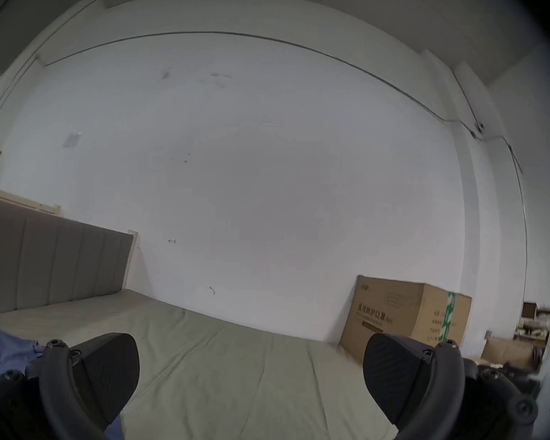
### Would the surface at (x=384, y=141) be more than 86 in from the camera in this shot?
no

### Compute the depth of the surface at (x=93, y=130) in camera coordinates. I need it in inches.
46.9 in

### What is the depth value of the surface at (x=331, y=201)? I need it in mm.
1383 mm

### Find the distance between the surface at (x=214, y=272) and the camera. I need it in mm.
1164 mm

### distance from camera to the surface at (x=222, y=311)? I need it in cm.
112.4 cm

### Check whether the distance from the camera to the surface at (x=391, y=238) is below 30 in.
no

